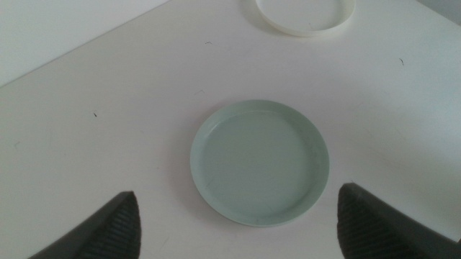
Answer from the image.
**How broad is the green bowl near 260,162? (Unit: cm) A rough figure will do. Tell me briefly.**
It measures about 19 centimeters.

**What's the camera's distance to the green bowl near 260,162? (Unit: cm) A rough figure will do. Tell me briefly.**
47 centimeters, roughly.

